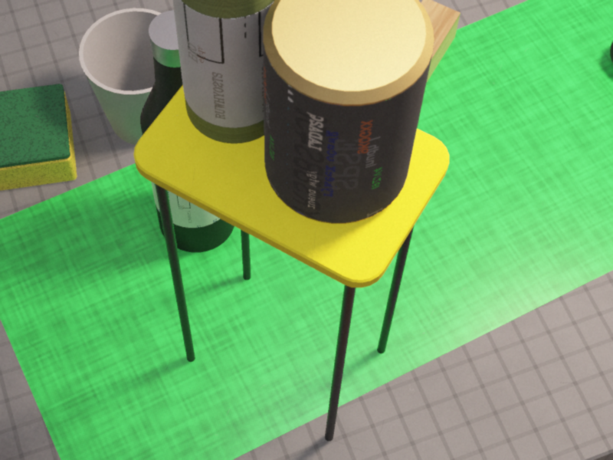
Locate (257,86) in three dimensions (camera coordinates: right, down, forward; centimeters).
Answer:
(-2.4, -7.0, 53.1)

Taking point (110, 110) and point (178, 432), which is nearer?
point (178, 432)

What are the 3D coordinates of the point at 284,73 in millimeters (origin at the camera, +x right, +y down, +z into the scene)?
(-9, -66, 460)

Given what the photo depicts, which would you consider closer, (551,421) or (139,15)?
(551,421)

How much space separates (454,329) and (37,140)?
0.35 m

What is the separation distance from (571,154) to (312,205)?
16.77 inches

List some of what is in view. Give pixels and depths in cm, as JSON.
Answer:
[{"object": "can", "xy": [342, 103], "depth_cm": 45.4}]

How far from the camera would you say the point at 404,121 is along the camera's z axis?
1.587 ft

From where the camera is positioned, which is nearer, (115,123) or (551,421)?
(551,421)

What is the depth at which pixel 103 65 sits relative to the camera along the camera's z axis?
2.841ft

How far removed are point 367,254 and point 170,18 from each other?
0.21 m

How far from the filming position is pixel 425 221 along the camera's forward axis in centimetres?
86.3

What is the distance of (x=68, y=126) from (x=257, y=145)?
0.34 m

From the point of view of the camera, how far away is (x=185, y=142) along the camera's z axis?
22.42 inches

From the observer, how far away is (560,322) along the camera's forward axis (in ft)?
2.70

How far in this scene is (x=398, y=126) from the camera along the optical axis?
1.587ft

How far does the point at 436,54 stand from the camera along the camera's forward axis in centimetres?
91.1

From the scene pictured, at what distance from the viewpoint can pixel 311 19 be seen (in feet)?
1.54
